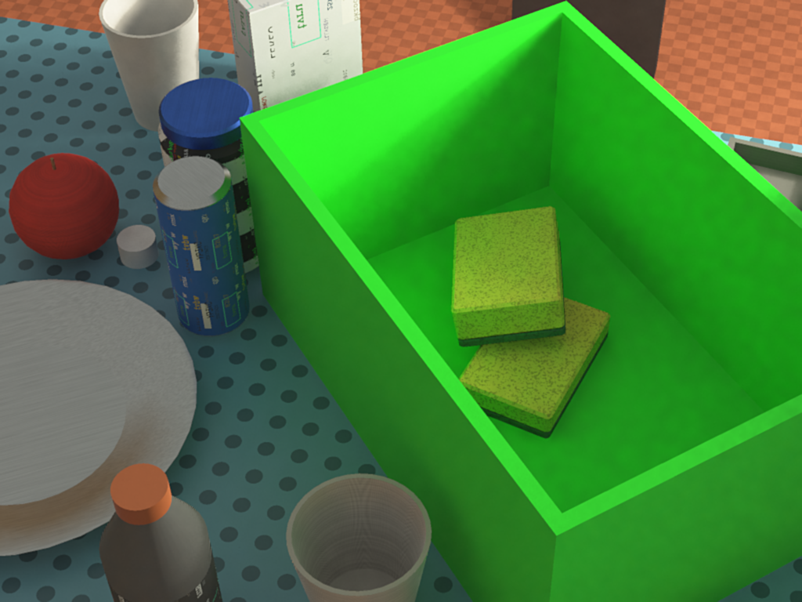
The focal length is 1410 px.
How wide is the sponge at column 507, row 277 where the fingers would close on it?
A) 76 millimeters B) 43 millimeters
A) 76 millimeters
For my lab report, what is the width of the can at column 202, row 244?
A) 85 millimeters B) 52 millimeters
B) 52 millimeters
